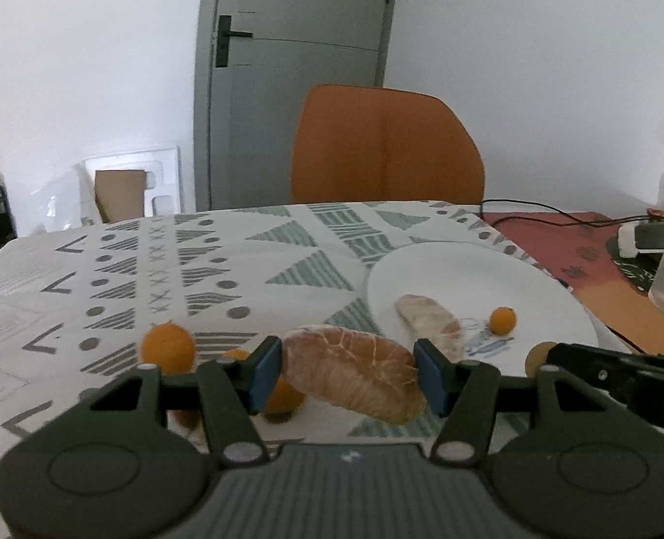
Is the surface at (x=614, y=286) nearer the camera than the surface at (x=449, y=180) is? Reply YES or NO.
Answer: YES
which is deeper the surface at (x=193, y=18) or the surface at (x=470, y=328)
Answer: the surface at (x=193, y=18)
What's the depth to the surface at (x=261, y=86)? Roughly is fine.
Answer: 139 centimeters
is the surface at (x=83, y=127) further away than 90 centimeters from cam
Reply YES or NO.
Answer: YES
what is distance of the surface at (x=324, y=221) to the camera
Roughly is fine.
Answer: 44 centimeters
